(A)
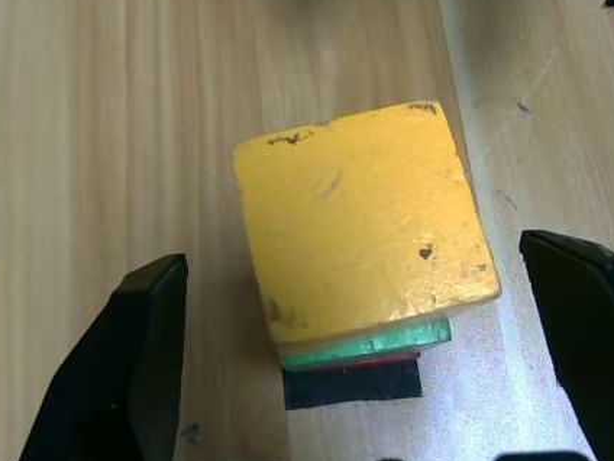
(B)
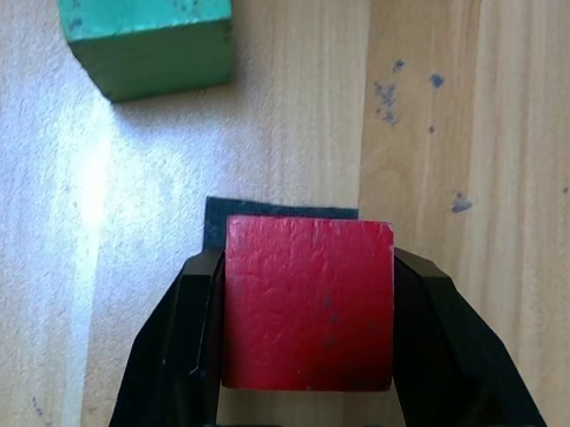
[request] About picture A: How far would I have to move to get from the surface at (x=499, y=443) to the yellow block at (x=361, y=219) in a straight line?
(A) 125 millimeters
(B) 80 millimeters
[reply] (A) 125 millimeters
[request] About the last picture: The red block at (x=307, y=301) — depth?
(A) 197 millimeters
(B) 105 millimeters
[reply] (B) 105 millimeters
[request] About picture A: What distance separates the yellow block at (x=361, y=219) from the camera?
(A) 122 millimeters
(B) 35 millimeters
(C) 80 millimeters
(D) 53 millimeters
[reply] (A) 122 millimeters
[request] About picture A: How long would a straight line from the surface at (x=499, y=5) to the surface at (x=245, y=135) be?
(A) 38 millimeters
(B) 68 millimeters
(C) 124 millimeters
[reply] (C) 124 millimeters
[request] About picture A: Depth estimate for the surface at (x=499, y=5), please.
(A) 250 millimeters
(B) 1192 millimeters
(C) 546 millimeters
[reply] (A) 250 millimeters
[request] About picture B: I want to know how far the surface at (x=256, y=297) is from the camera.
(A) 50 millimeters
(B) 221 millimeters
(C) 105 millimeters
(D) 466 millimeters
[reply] (C) 105 millimeters
